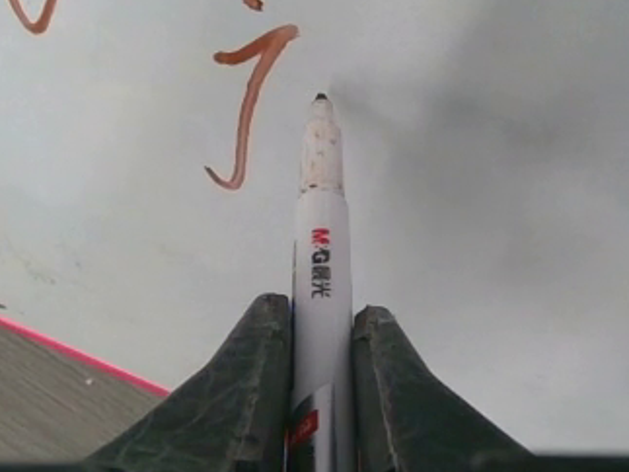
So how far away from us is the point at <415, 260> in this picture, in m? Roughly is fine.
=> 0.22 metres
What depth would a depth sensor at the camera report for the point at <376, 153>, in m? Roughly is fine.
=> 0.20 metres
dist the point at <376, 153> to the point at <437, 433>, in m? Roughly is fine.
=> 0.12 metres
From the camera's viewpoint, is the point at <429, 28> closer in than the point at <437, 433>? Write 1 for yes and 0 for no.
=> 0
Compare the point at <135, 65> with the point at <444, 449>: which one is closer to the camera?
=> The point at <444, 449>
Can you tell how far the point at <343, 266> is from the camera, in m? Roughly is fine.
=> 0.14 metres
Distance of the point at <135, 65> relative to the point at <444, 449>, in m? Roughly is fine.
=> 0.15 metres
